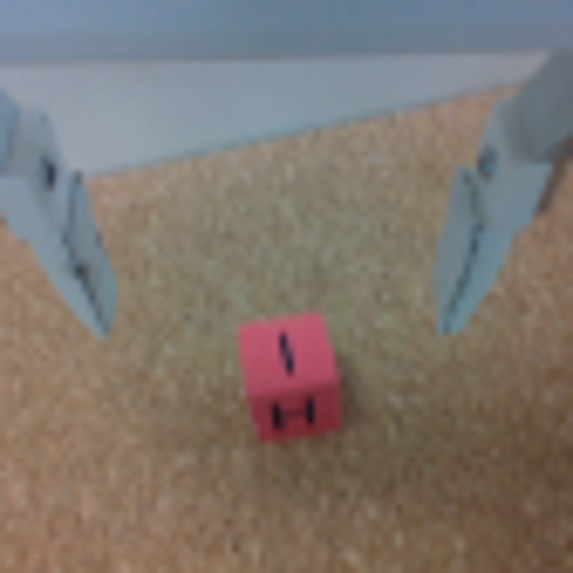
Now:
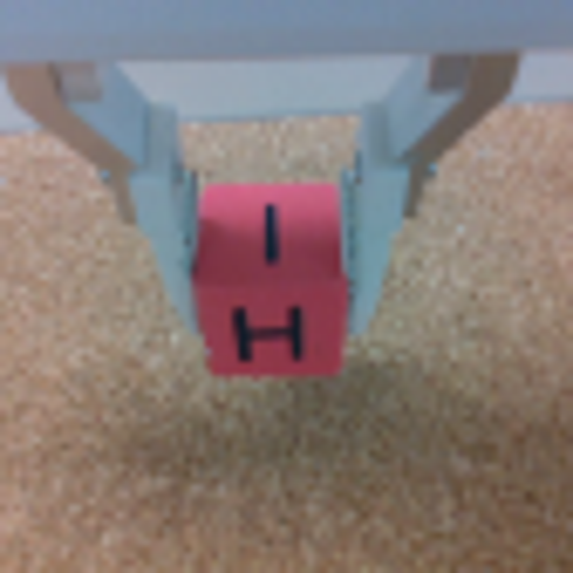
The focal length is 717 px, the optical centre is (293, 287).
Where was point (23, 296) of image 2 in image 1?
[37, 341]
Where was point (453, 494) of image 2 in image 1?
[394, 422]
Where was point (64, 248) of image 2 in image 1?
[57, 295]
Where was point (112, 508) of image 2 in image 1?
[159, 484]
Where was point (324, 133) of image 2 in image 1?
[240, 157]
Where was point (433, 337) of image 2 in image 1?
[359, 313]
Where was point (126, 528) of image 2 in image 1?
[174, 496]
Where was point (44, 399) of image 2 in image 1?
[82, 418]
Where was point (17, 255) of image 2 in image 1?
[20, 308]
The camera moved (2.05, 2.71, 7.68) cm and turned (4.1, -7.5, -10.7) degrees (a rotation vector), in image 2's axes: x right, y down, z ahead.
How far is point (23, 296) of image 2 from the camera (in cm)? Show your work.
Match in image 1: (37, 341)
Lens distortion: small
Without the rotation = (37, 341) rotated by (-4.1, 7.5, 10.7) degrees = (127, 351)
Shift in x = 127 − 23 = 104 px
Pixels from centre = 127 − 293 = -166 px
Depth = (focal length × move right − pixels from centre × move ahead) ÷ shift = (717 × 2.05 − (-166) × 7.68) ÷ 104 = (1469.85 − (-1274.88)) ÷ 104 = 2744.73 ÷ 104 = 26.4 cm
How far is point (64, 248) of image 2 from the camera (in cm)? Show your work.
Match in image 1: (57, 295)
Lens distortion: small
Without the rotation = (57, 295) rotated by (-4.1, 7.5, 10.7) degrees = (154, 311)
Shift in x = 154 − 64 = 90 px
Pixels from centre = 154 − 293 = -139 px
Depth = (focal length × move right − pixels from centre × move ahead) ÷ shift = (717 × 2.05 − (-139) × 7.68) ÷ 90 = (1469.85 − (-1067.52)) ÷ 90 = 2537.37 ÷ 90 = 28.2 cm
